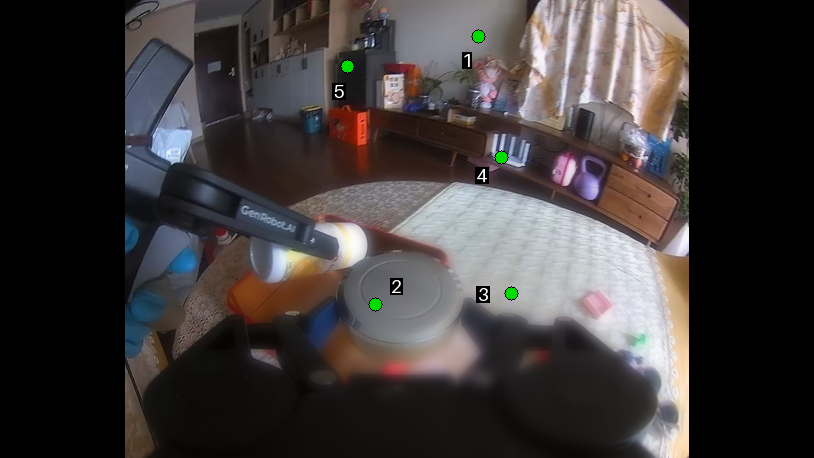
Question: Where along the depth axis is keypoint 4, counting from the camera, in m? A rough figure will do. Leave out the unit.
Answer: 1.7

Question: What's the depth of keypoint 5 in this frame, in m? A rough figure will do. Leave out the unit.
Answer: 2.1

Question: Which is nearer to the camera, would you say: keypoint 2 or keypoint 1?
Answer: keypoint 2

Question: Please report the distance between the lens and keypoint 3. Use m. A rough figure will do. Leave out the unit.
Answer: 0.3

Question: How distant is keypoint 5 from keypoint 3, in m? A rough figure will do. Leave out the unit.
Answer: 2.6

